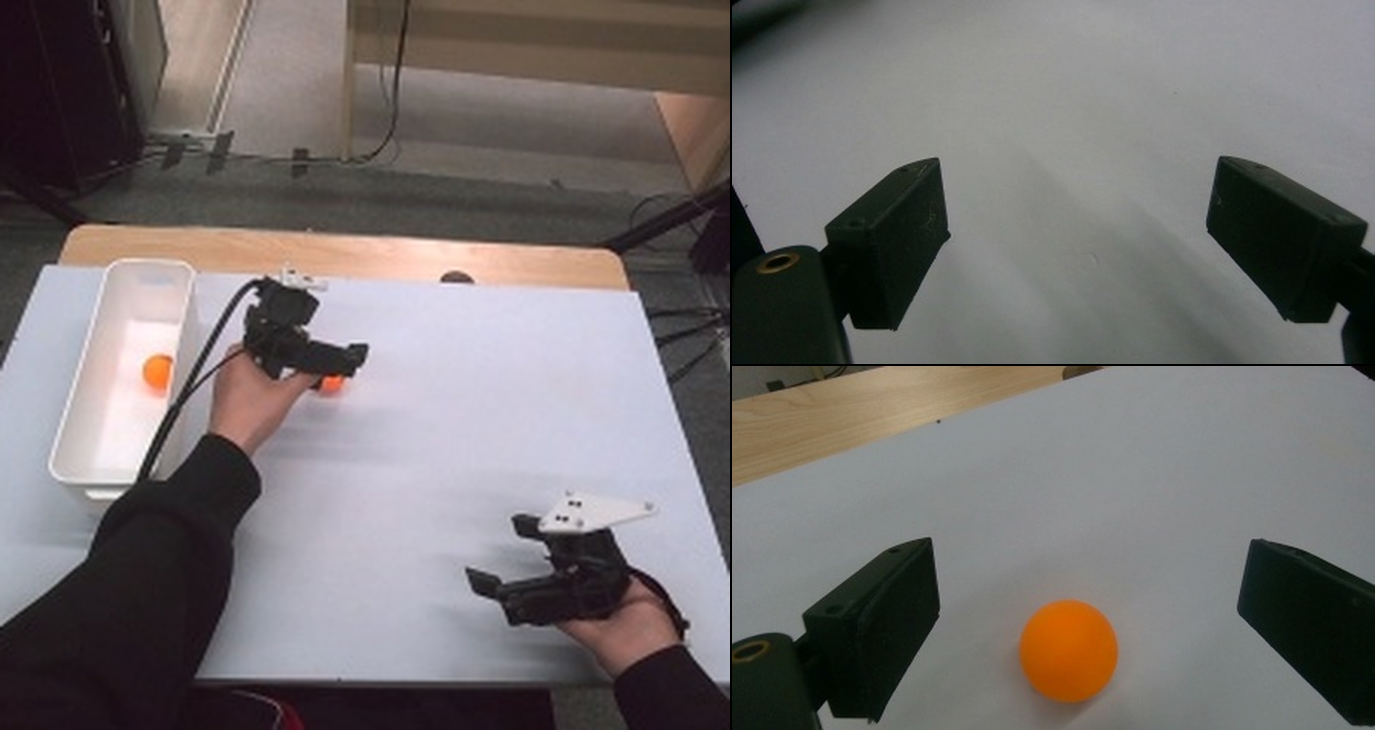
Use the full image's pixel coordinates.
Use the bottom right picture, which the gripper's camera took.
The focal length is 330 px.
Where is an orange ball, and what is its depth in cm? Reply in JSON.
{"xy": [1070, 651], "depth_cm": 12.3}
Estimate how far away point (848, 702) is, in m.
0.062
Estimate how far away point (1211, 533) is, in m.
0.203
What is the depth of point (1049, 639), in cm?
12.4
